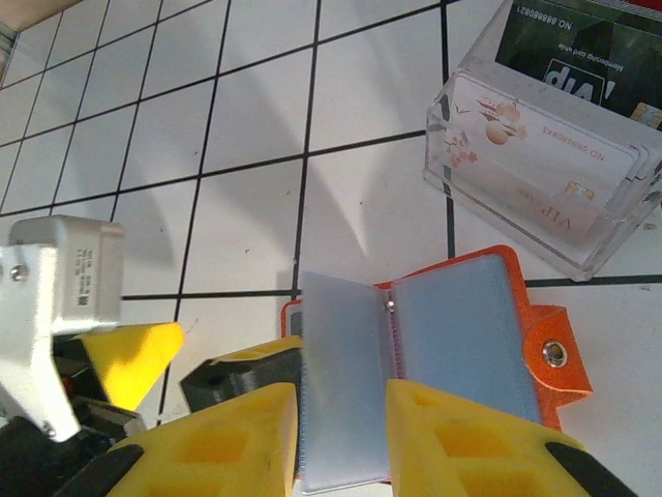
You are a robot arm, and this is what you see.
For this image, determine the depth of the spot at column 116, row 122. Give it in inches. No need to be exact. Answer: approximately 16 in
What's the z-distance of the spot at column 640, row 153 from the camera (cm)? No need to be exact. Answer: approximately 15 cm
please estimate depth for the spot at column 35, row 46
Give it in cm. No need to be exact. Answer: approximately 55 cm
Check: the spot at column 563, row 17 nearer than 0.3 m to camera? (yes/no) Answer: yes
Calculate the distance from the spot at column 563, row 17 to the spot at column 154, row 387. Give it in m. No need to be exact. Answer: approximately 0.32 m
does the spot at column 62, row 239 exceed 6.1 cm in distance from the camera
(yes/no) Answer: yes
